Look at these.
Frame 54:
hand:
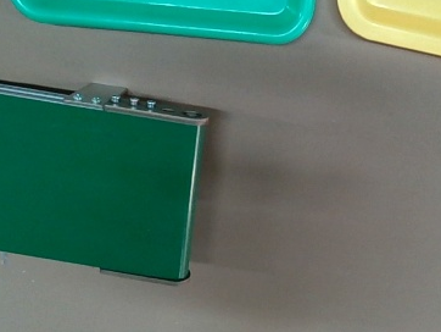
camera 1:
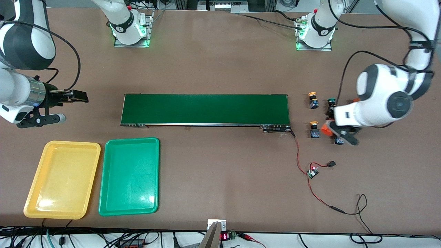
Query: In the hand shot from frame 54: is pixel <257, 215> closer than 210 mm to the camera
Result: no
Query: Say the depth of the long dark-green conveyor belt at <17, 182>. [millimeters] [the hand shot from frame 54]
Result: around 416 mm
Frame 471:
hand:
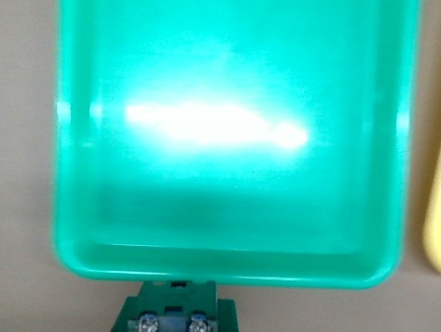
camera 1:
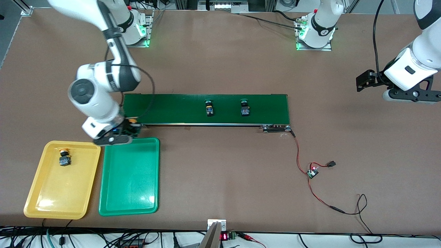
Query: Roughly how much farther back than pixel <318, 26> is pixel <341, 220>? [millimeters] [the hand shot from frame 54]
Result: around 64 mm
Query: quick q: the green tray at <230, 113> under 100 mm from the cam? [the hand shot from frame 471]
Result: no
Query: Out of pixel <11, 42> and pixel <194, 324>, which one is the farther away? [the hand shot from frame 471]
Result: pixel <11, 42>
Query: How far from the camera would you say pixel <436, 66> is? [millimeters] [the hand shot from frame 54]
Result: around 400 mm
